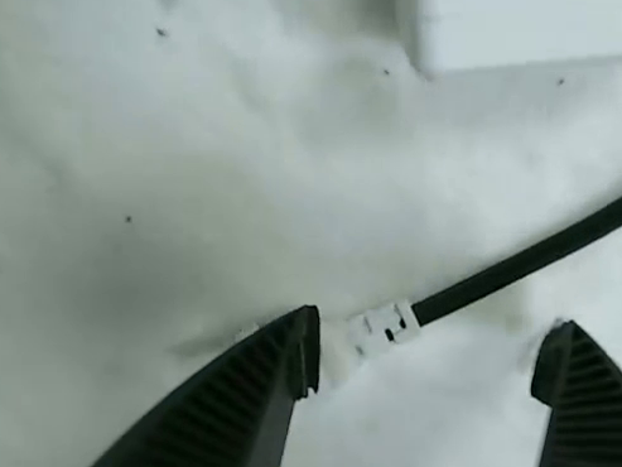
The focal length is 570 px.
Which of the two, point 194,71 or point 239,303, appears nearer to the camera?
point 194,71

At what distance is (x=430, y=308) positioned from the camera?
0.127 metres

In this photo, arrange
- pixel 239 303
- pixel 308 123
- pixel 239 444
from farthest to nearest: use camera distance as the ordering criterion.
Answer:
pixel 239 303 → pixel 308 123 → pixel 239 444

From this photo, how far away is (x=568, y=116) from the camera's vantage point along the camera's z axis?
10.6 centimetres

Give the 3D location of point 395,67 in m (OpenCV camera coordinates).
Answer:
(0.016, -0.030, 0.105)

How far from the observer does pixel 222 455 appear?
89 mm

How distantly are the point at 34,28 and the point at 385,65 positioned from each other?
64 mm

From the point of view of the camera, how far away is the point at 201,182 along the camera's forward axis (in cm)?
11.9

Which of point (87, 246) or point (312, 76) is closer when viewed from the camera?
point (312, 76)

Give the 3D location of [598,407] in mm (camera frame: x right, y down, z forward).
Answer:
(48, 29, 94)

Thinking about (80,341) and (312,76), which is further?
(80,341)

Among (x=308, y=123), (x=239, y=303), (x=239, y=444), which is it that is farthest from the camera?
(x=239, y=303)

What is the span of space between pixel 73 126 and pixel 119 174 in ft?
0.040

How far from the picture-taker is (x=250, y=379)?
10.5cm

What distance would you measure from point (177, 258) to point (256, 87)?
0.139ft

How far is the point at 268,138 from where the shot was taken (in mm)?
113

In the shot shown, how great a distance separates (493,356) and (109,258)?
9.1 centimetres

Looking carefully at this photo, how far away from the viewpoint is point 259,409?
98 mm

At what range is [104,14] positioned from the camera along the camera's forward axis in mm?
106

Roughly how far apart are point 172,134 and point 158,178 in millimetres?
10

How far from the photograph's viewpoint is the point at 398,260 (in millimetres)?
123

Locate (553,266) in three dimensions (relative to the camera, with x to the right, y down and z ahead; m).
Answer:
(0.052, 0.007, 0.121)

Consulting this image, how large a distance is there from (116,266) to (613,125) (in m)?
0.107
